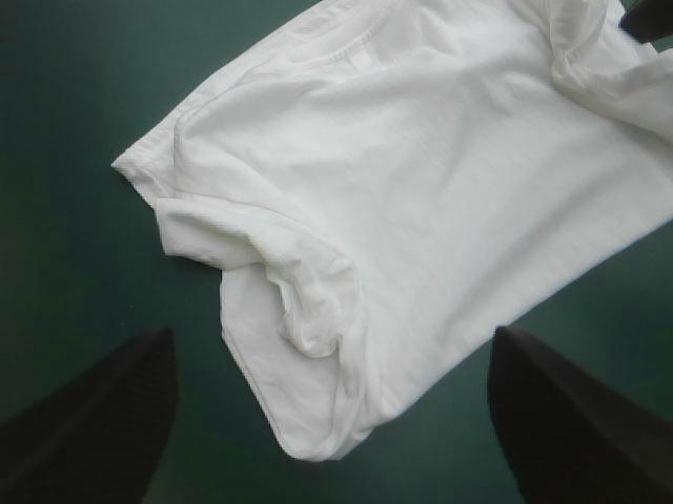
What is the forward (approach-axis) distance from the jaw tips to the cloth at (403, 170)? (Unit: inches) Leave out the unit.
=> 11
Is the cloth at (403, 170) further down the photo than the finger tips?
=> no
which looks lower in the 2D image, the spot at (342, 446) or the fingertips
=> the spot at (342, 446)
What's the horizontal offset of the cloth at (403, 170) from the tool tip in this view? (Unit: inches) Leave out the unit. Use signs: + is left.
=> -2
